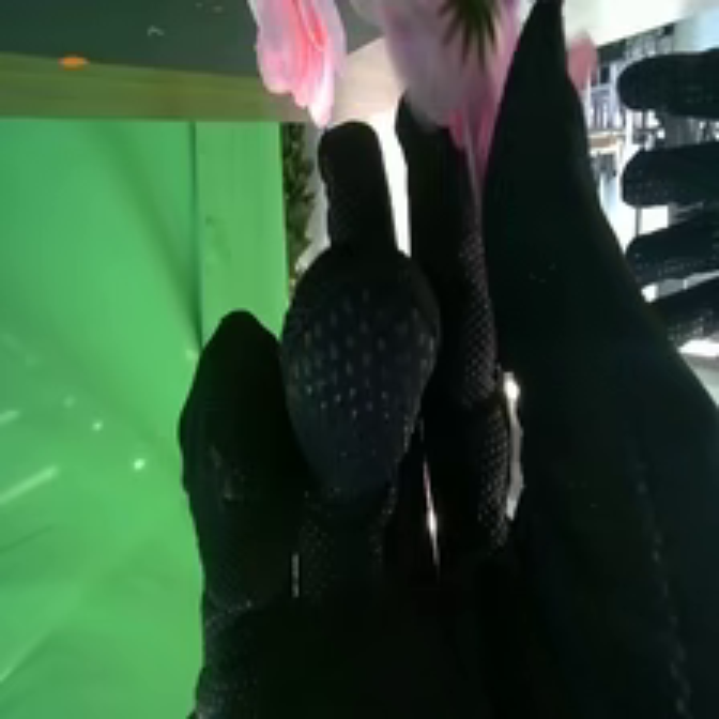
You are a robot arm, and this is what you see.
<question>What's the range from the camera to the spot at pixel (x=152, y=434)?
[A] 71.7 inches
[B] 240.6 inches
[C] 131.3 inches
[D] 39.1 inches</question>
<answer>[D]</answer>
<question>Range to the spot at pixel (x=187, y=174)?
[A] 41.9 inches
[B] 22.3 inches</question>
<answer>[A]</answer>
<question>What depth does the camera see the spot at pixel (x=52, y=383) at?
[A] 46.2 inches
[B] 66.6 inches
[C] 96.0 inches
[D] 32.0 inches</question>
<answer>[D]</answer>
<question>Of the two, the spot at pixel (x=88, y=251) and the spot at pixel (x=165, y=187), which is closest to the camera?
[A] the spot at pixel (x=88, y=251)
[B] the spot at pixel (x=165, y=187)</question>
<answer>[A]</answer>
